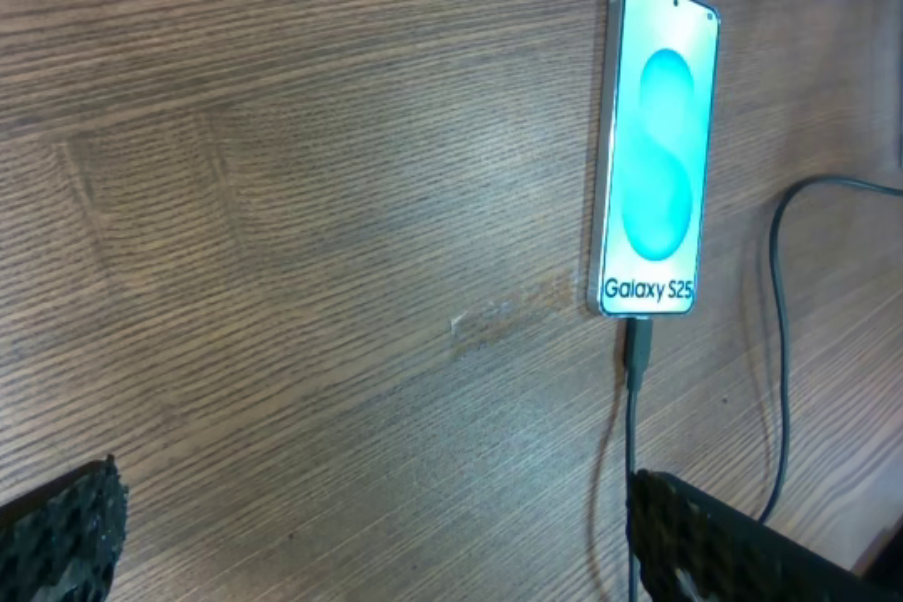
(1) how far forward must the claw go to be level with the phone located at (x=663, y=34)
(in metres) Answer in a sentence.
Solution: Ignoring sideways offset, the phone located at (x=663, y=34) is ahead of the fingertips along the approach axis by 0.190 metres.
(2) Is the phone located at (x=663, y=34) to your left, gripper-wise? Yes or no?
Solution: no
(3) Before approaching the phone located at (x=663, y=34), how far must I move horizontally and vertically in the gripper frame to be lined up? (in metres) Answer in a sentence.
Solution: The alignment correction needed for the phone located at (x=663, y=34) in the gripper frame is 0.120 metres right and 0.074 metres up.
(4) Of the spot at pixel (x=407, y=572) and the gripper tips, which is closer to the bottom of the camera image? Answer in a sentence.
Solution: The spot at pixel (x=407, y=572) is closer to the bottom edge than the gripper tips.
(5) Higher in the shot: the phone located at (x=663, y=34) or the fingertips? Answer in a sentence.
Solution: In the shot, the phone located at (x=663, y=34) appears higher than the fingertips.
